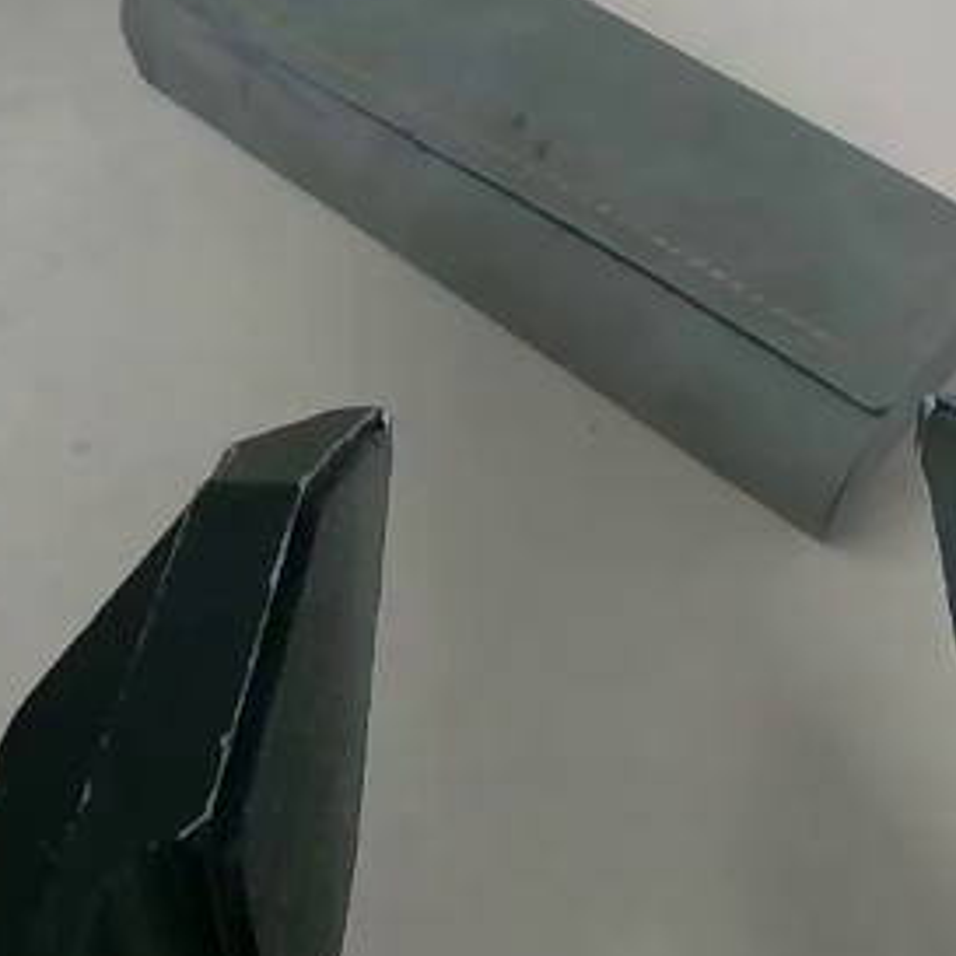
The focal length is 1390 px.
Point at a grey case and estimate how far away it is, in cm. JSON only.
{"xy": [702, 253], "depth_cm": 19.6}
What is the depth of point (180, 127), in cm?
23.9
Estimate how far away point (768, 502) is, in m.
0.197
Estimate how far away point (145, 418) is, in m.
0.205
